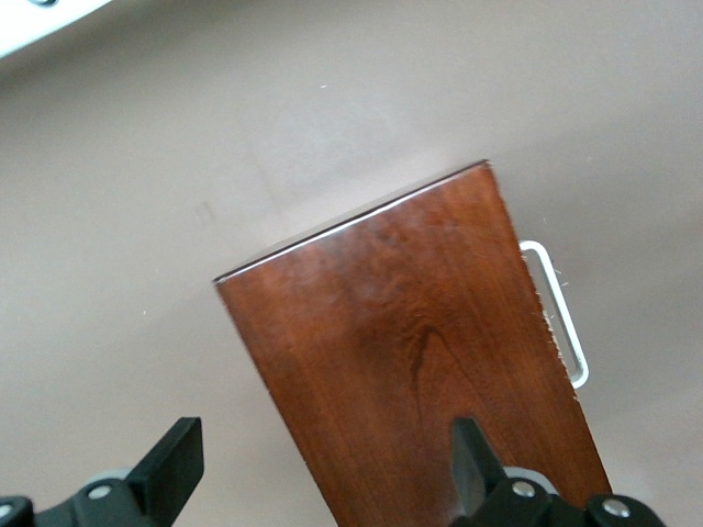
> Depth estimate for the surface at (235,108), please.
0.543 m.
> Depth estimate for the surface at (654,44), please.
0.521 m.
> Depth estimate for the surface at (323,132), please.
0.547 m.
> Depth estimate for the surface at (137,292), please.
0.589 m.
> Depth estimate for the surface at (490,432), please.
0.390 m.
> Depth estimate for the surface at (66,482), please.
0.642 m.
